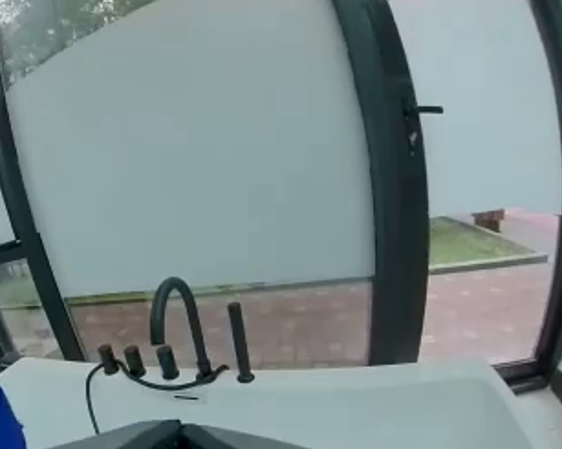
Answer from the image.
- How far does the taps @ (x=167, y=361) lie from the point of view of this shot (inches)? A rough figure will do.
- 23 in
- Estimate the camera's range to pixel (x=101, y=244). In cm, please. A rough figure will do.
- 106 cm
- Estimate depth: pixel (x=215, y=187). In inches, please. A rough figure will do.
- 40 in
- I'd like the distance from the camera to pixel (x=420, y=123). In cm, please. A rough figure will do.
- 94 cm
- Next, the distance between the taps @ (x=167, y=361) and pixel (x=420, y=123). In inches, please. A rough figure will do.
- 42 in
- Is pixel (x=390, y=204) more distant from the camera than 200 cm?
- No
